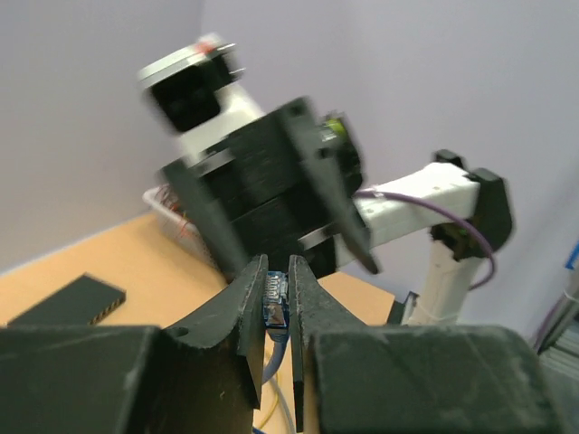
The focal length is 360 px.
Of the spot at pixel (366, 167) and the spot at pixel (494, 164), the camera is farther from the spot at pixel (366, 167).
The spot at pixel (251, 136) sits 234 mm from the camera.
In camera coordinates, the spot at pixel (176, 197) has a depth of 216 mm.
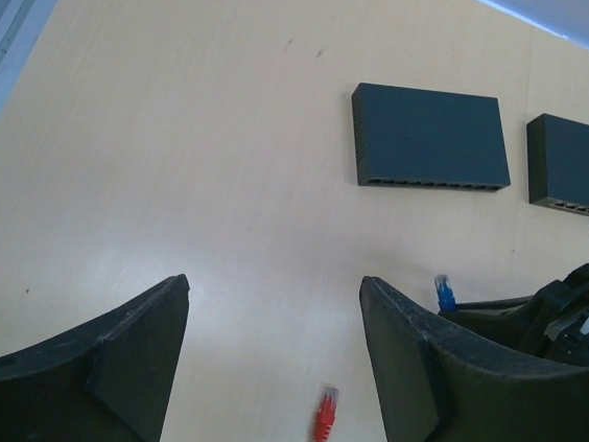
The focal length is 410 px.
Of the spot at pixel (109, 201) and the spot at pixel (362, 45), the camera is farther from the spot at pixel (362, 45).
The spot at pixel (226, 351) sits 337 mm from the camera.
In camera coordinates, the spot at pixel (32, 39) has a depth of 377 mm.
